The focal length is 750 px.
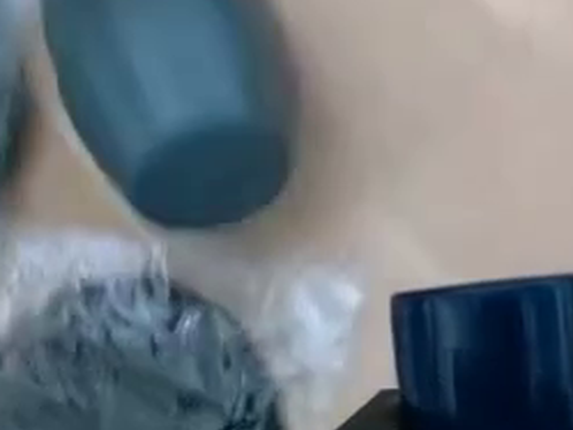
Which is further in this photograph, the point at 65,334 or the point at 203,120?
the point at 65,334

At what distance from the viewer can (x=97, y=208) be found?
0.187 meters

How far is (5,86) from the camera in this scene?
19.7cm

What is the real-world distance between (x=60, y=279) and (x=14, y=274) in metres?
0.013

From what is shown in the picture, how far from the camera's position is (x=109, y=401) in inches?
6.45

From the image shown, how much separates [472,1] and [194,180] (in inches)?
3.09

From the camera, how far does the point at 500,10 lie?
0.169 meters

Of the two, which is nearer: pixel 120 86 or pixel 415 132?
pixel 120 86

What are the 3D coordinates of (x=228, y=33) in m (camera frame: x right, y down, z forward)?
(-0.009, -0.032, 0.144)

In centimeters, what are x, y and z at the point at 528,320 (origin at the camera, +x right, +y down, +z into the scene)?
(2.8, 1.2, 8.3)

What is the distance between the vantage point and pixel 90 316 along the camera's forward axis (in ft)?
0.568

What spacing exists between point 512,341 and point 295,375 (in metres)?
0.082

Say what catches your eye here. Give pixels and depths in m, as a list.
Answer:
- small dark blue tube (500, 415): 0.081 m

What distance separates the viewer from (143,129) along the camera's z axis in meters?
0.138

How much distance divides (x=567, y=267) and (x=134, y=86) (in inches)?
3.53

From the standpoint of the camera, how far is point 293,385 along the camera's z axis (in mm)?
158

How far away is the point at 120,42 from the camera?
0.146 metres

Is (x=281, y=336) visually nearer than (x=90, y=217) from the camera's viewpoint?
Yes
